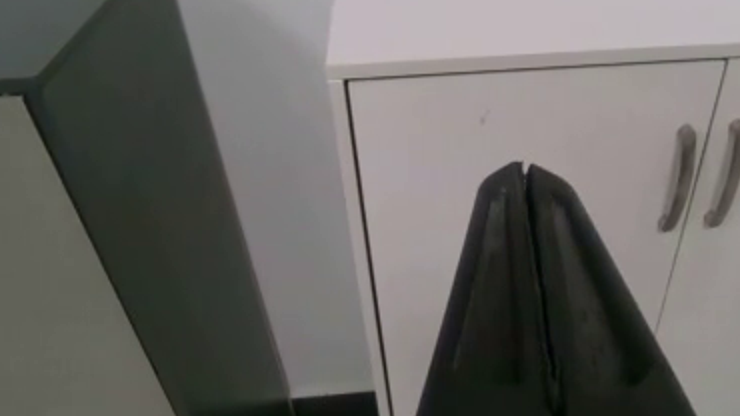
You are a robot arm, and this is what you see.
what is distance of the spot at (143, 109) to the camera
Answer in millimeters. roughly 544 mm
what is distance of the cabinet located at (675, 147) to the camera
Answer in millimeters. roughly 418 mm
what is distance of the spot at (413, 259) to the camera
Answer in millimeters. roughly 477 mm
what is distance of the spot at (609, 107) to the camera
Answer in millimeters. roughly 398 mm
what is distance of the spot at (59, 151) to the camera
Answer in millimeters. roughly 427 mm
